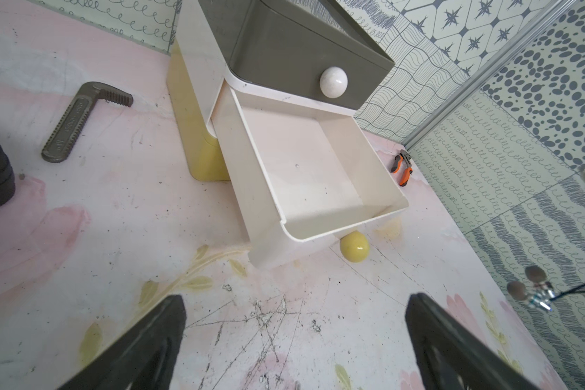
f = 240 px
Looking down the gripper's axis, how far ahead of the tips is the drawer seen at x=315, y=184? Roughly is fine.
Approximately 20 cm

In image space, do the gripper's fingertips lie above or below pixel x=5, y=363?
Above

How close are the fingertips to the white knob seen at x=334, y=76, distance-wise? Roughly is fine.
Approximately 20 cm

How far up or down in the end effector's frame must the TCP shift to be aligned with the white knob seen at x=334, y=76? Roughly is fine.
Up: 6 cm

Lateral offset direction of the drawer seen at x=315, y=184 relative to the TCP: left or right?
Right

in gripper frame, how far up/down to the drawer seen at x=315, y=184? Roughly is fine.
Down: 6 cm

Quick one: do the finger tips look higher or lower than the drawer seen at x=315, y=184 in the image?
Lower

